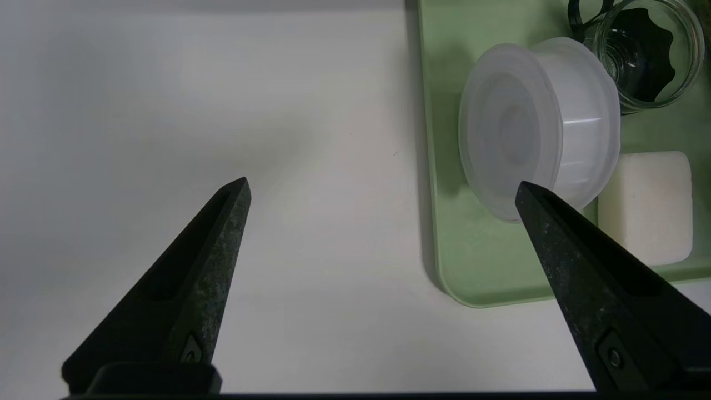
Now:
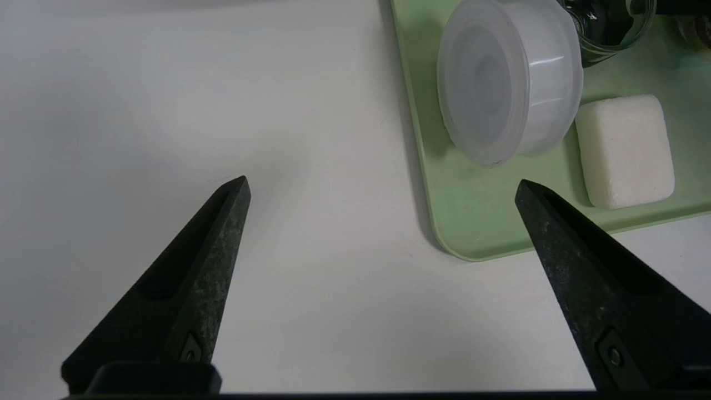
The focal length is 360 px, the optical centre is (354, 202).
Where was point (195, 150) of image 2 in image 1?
[199, 162]
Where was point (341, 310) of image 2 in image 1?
[332, 342]
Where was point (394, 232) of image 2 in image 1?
[396, 268]
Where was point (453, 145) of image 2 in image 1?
[467, 185]
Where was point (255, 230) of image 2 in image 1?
[252, 251]
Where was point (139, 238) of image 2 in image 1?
[132, 248]
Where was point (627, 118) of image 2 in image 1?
[653, 177]
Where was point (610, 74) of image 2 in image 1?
[639, 125]
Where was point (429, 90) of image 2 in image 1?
[449, 123]
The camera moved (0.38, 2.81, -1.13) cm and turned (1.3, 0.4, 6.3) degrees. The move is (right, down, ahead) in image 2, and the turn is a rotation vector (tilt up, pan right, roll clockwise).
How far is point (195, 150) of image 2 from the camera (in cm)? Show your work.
In image 1: (199, 162)
Lens distortion: small
Without the rotation = (199, 162) rotated by (-1.3, -0.4, -6.3) degrees = (193, 188)
Disparity in y = 188 - 150 = 38 px
Pixels from centre = 188 - 202 = -14 px
Depth = (focal length · move down - pixels from centre · move ahead) / disparity = (360 · 2.81 - (-14) · (-1.13)) / 38 = (1011.6 - 15.82) / 38 = 995.78 / 38 = 26.2 cm
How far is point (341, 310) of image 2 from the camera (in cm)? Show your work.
In image 1: (332, 342)
Lens distortion: small
Without the rotation = (332, 342) rotated by (-1.3, -0.4, -6.3) degrees = (345, 353)
Disparity in y = 353 - 310 = 43 px
Pixels from centre = 353 - 202 = 151 px
Depth = (focal length · move down - pixels from centre · move ahead) / disparity = (360 · 2.81 - 151 · (-1.13)) / 43 = (1011.6 - (-170.63)) / 43 = 1182.23 / 43 = 27.5 cm
